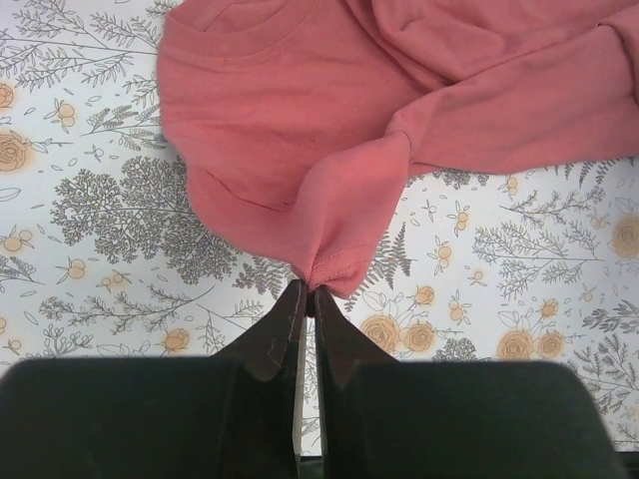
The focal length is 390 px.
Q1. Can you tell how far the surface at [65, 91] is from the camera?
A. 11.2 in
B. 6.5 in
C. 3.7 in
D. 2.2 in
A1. A

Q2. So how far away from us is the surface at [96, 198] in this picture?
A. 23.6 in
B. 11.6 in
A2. B

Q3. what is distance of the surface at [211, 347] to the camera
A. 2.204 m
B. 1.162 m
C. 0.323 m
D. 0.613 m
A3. C

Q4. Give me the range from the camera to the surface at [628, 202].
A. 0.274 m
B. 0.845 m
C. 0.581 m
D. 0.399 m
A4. D

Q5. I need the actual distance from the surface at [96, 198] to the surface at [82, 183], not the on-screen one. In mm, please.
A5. 15 mm

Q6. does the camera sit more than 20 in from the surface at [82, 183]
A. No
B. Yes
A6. A

